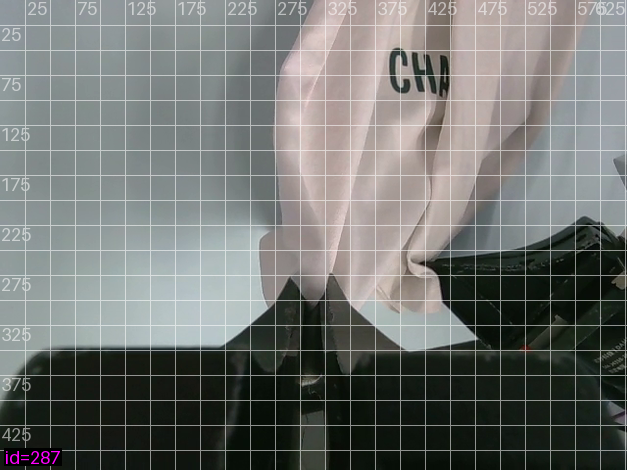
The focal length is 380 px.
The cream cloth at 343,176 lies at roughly 17.0 cm from the camera.
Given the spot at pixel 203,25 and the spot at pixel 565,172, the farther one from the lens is the spot at pixel 565,172.
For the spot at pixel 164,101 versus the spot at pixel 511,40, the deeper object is the spot at pixel 511,40.
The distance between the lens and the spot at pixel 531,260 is 24.4 cm.
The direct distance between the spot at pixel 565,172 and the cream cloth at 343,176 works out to 28.8 cm.
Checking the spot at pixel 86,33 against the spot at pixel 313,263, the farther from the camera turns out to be the spot at pixel 86,33.
